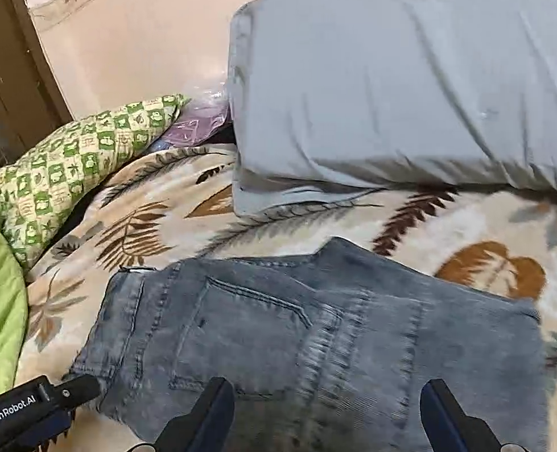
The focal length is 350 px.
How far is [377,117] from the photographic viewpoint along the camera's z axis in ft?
1.296

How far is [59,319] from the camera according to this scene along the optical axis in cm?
41.5

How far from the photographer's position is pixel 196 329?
0.291 metres

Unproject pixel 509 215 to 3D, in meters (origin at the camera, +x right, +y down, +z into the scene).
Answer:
(0.277, -0.024, 0.362)

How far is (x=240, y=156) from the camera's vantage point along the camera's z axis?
45.8 cm

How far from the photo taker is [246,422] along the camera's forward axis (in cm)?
22.8

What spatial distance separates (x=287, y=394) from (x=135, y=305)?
19.5cm

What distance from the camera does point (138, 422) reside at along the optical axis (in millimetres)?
241

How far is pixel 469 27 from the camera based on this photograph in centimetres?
35.3

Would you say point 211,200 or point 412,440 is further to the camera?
point 211,200

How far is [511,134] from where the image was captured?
0.337m

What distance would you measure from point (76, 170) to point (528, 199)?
2.346 ft

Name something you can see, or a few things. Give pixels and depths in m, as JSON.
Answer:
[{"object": "pale blue pillow", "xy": [438, 84], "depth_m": 0.368}, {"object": "green patterned cushion", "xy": [74, 158], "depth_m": 0.562}, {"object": "grey-blue jeans", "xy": [318, 357], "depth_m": 0.262}]

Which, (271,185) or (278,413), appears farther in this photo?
(271,185)

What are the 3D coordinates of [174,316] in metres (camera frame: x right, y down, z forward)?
(-0.098, 0.080, 0.309)

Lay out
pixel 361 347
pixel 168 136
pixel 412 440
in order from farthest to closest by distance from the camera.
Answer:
pixel 168 136, pixel 361 347, pixel 412 440

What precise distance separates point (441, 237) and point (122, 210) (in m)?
0.496

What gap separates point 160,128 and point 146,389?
54.4 centimetres
